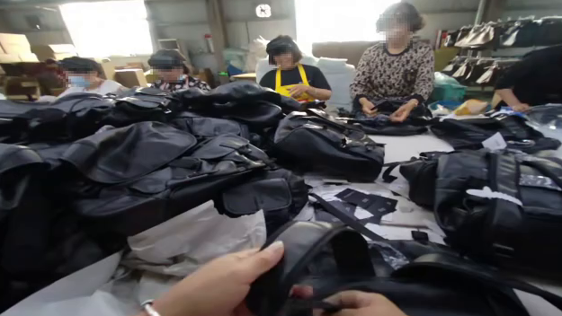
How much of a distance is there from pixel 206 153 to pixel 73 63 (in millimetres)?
2128

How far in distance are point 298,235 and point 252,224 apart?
22.3 cm

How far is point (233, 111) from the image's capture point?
1.085 metres

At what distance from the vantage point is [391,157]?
98.7 centimetres

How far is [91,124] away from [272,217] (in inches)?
24.30

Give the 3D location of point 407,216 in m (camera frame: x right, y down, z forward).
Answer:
(0.321, 0.196, 0.679)

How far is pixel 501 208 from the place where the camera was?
1.481ft

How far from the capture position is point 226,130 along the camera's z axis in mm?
894

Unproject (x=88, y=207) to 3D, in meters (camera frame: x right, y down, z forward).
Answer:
(-0.348, 0.120, 0.551)

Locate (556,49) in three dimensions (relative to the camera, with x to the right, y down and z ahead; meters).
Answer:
(1.464, -0.764, 1.318)

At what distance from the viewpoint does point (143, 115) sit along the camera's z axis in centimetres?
82.4

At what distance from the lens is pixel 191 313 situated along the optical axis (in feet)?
0.773

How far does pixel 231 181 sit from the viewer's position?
635 millimetres

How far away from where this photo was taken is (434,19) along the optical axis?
7336 mm

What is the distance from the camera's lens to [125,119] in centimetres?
80.3

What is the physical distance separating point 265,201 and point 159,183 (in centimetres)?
22.6
